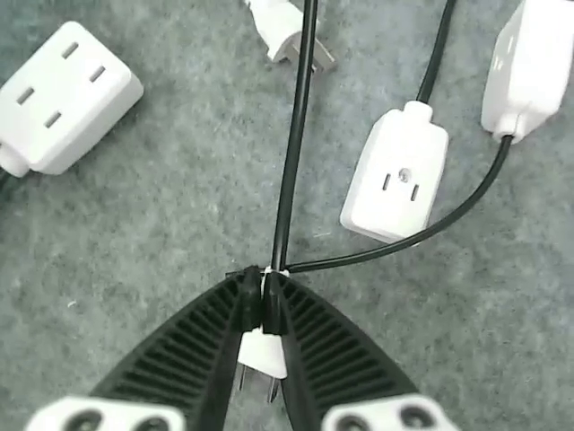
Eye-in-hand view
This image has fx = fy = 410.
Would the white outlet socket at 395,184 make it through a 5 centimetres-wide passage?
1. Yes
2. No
1
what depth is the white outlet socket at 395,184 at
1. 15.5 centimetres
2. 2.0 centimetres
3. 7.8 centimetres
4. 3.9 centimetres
1
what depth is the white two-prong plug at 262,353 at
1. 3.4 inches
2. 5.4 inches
2
